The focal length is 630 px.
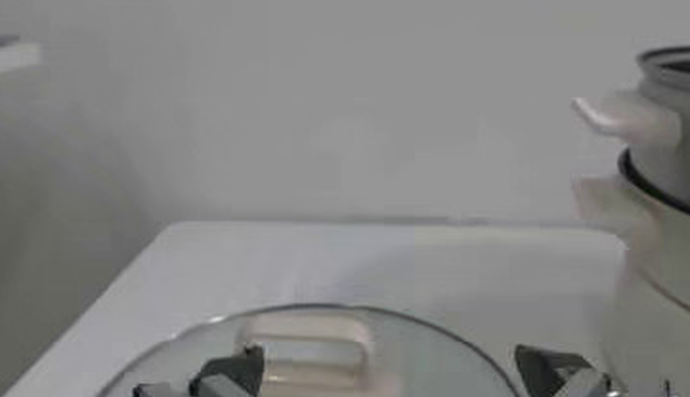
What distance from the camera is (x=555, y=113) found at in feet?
2.20

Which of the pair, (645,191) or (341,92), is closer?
(645,191)

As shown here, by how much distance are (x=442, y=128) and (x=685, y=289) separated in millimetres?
375

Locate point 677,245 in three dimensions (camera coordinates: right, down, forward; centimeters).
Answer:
(18.7, 2.6, 34.6)

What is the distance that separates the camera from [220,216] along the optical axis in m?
0.75

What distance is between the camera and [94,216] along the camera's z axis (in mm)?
764

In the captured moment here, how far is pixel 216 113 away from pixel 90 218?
0.690ft

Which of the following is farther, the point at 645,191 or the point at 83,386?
the point at 83,386

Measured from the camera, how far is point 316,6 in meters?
0.66

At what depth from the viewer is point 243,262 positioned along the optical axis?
0.63m

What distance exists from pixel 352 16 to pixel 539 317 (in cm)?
35.8

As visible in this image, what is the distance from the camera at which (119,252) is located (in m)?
0.78

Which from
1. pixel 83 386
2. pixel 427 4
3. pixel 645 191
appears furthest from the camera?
pixel 427 4

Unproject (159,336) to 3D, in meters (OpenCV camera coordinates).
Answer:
(-0.147, 0.110, 0.501)

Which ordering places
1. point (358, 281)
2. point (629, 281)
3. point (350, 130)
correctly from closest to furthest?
point (629, 281)
point (358, 281)
point (350, 130)

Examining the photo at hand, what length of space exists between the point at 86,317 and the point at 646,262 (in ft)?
1.43

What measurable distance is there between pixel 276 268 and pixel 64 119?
1.051 ft

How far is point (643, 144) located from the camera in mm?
351

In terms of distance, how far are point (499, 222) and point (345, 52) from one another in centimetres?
25.8

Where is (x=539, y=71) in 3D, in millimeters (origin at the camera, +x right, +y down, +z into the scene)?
(206, -134, 658)

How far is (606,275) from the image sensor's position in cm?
58.9

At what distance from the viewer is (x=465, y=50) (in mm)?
660

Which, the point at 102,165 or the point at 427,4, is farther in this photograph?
the point at 102,165
